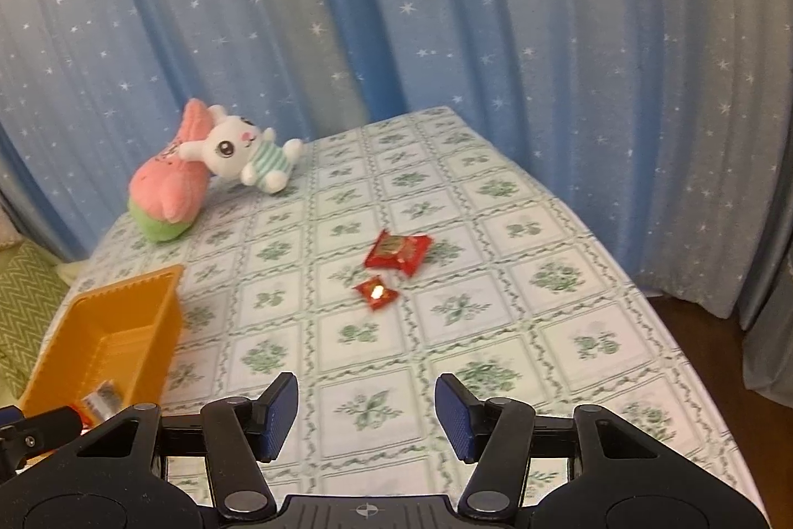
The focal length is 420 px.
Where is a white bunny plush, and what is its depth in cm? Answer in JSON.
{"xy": [245, 153], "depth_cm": 62.8}
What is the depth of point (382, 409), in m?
0.33
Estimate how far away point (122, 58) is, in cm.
80.1
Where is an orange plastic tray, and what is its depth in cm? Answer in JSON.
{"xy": [119, 330], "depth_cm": 51.1}
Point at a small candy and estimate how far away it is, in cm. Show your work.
Pixel: (402, 253)
Endpoints: (372, 246), (424, 257)
Apparent size = √((424 - 372)² + (257 - 246)²) = 53 px
Physical size ≈ 6.0 cm
Depth = focal length · physical size / apparent size = 420 · 6.0 / 53 = 47.5 cm
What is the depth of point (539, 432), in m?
0.08
